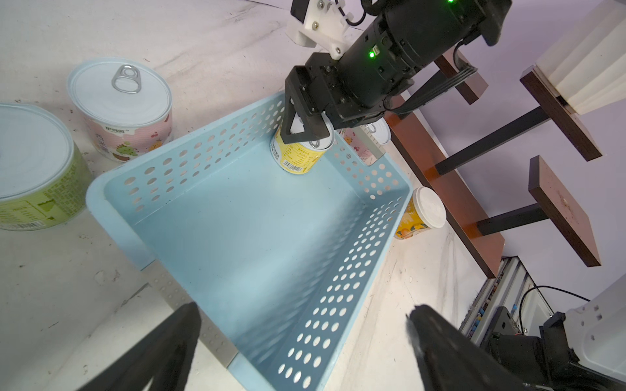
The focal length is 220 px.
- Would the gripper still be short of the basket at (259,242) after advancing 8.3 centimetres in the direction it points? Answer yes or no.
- yes
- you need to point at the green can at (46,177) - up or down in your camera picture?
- Up, in the image.
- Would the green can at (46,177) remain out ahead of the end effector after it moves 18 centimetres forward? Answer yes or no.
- no
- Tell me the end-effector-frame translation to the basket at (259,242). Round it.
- Measured from the fingertips in the gripper's own frame, the basket at (259,242) lies 6 centimetres to the left, 8 centimetres down and 15 centimetres forward.
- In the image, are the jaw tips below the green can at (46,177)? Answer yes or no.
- Yes.
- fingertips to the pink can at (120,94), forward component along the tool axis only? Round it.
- The pink can at (120,94): 15 centimetres.
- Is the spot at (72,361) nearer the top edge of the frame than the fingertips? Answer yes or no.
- No.
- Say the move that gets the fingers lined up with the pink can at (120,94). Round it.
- It needs 17 centimetres to the left and 7 centimetres up.
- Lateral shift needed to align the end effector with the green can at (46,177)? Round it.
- Approximately 18 centimetres to the left.
